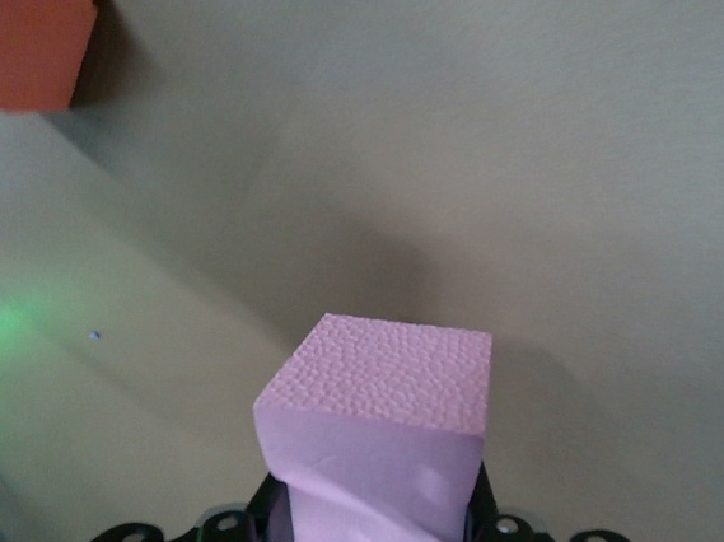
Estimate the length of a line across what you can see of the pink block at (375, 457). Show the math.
True span ≈ 5.7 cm
Edges: (260, 443), (476, 470)
Span in pixels = √((476 − 260)² + (470 − 443)²) = 218 px
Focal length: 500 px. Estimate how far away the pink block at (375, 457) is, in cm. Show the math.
Depth = focal length × true span / span in pixels = 500 × 5.7 / 218 = 13.1 cm
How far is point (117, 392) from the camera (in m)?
0.309
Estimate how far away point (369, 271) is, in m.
0.224
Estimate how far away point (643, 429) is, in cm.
21.9
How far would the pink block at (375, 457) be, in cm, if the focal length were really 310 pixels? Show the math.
Depth = focal length × true span / span in pixels = 310 × 5.7 / 218 = 8.1 cm
